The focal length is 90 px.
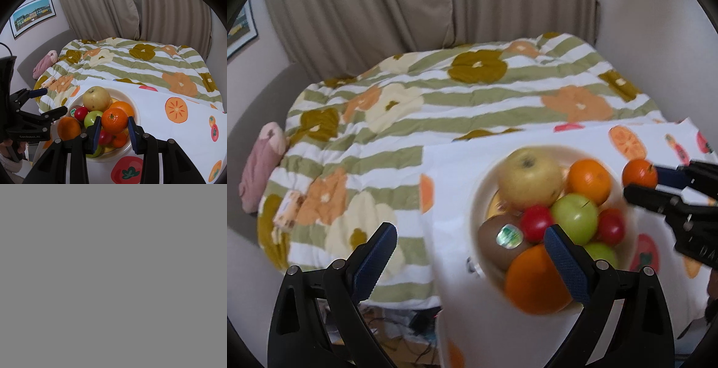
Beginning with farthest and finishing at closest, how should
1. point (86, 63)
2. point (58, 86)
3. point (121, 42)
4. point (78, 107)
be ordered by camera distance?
1. point (121, 42)
2. point (86, 63)
3. point (58, 86)
4. point (78, 107)

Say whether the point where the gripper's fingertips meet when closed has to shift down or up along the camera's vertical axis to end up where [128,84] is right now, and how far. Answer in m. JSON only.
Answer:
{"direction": "up", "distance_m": 0.079}

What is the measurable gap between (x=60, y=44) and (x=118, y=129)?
134.7cm

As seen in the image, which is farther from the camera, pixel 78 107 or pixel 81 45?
pixel 81 45

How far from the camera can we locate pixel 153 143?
6.3 centimetres

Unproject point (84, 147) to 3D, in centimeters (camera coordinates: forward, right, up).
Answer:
(6.5, -2.6, -4.5)

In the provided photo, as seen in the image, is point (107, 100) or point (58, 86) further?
point (58, 86)

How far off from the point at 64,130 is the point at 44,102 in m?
0.639

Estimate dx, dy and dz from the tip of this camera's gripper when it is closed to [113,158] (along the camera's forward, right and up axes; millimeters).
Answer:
(6, -1, -80)

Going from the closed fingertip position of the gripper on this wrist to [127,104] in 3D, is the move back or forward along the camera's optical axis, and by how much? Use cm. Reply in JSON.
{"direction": "forward", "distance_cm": 5.7}

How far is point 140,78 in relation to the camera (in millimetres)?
547

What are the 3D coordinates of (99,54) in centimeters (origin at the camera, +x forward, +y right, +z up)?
(79.7, -14.1, 43.0)

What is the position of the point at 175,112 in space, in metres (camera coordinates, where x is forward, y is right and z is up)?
(0.195, 0.170, -0.044)

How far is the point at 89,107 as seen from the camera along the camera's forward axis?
194 millimetres

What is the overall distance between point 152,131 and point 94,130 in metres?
0.157

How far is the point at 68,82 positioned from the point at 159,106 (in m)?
0.691

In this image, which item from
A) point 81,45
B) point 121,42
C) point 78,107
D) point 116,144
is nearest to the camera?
point 116,144

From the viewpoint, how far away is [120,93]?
0.750 ft

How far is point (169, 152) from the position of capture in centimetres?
5.0

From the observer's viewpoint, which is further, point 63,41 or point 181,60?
point 63,41

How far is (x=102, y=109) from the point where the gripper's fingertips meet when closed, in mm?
75

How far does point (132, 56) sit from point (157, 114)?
64.1 cm

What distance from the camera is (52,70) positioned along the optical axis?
710 millimetres

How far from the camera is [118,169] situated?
14.3 centimetres

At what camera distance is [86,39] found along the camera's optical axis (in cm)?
118.8

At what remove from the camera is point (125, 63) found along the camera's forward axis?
0.653 meters

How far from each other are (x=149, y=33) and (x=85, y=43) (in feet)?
2.957
